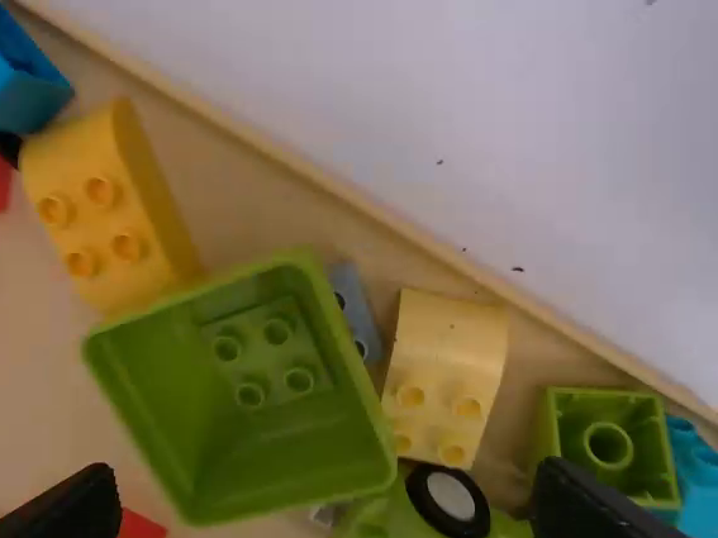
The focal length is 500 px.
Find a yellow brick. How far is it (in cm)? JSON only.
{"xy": [94, 184], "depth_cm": 13.6}
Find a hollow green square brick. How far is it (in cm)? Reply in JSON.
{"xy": [607, 431], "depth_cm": 14.5}
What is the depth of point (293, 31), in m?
0.135
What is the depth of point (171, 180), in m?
0.151
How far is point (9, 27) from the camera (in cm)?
13.4
